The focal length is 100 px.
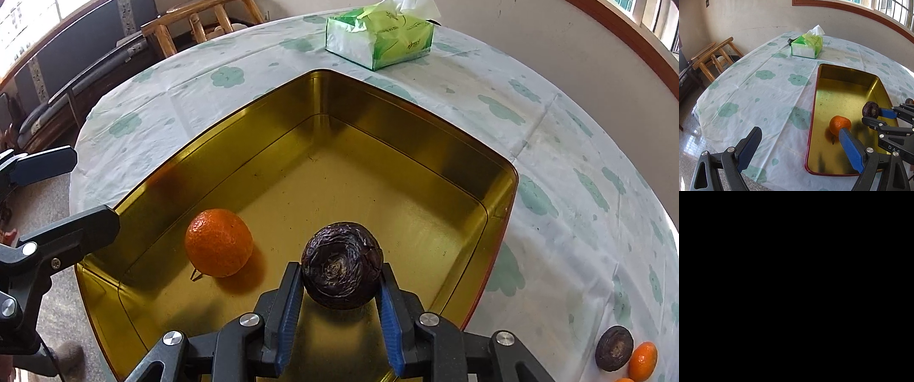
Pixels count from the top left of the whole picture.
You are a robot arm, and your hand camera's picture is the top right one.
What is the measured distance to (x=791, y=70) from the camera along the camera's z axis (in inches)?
12.12

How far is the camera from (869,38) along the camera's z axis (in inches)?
26.13

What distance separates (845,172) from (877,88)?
22.3 cm

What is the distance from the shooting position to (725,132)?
0.175 meters

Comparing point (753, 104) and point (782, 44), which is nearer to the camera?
point (753, 104)

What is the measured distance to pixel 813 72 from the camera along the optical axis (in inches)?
11.67

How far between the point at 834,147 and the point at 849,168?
0.162ft

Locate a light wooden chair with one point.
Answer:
(713,56)

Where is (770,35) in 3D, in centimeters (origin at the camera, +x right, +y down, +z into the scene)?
(-30.4, -70.7, 105.6)

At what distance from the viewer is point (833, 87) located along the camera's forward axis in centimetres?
25.3

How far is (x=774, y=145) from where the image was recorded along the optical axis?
0.163m

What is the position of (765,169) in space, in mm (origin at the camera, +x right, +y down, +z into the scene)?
(-53, 121, 134)

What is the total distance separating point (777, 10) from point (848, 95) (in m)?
1.114

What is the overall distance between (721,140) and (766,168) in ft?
0.372

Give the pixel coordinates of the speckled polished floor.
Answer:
(689, 143)

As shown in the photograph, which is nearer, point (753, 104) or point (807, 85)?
point (753, 104)

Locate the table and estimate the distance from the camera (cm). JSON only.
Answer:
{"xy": [758, 92], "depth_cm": 24.8}

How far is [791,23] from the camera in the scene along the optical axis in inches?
34.79

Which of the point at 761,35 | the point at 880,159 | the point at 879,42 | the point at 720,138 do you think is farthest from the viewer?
the point at 761,35

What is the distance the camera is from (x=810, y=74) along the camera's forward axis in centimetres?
29.0
